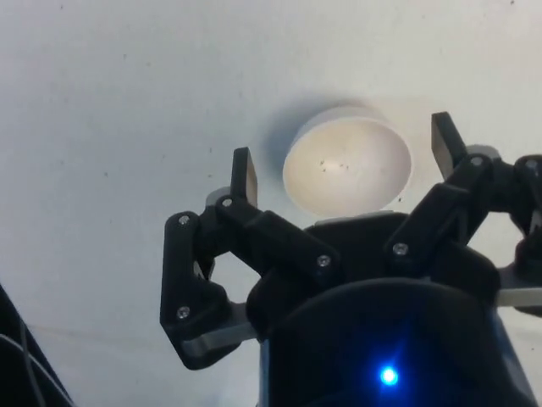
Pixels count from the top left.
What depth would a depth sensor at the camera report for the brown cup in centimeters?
not in view

